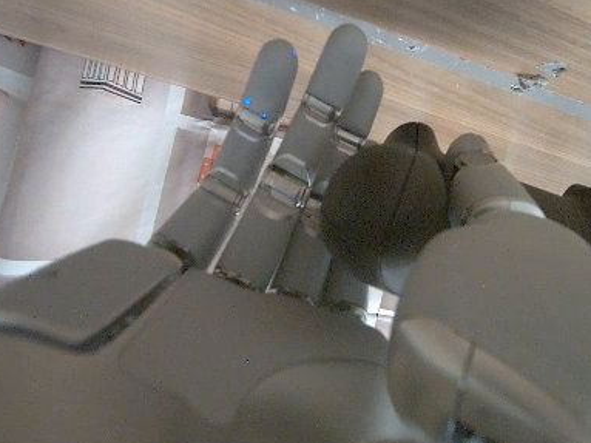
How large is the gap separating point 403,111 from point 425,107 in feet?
0.092

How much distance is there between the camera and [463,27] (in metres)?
0.178

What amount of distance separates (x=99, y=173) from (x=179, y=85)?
14.6 cm

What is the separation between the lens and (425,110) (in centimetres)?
31.2

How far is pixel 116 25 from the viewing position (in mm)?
302

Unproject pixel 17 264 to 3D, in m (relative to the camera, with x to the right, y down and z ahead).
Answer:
(-0.334, 0.048, 0.456)

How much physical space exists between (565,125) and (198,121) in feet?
1.371

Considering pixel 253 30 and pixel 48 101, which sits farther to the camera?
pixel 48 101

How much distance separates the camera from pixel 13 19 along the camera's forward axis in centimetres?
35.0

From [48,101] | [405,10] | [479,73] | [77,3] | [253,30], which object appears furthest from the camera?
[48,101]

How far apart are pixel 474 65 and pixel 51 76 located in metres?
0.457

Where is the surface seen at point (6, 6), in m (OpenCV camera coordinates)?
(-0.249, -0.173, 0.323)

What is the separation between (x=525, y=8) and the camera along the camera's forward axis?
152 mm

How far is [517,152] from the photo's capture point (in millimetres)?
360

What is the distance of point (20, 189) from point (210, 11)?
0.352 meters

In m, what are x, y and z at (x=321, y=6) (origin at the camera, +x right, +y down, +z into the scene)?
(0.016, -0.116, 0.197)

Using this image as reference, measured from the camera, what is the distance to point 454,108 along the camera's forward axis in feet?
0.951

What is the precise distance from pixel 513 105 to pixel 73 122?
18.63 inches

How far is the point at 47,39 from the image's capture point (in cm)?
38.5

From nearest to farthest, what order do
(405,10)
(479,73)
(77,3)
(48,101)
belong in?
(405,10) < (479,73) < (77,3) < (48,101)

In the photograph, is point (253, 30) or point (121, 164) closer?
point (253, 30)

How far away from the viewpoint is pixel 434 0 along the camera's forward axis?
16.5 centimetres
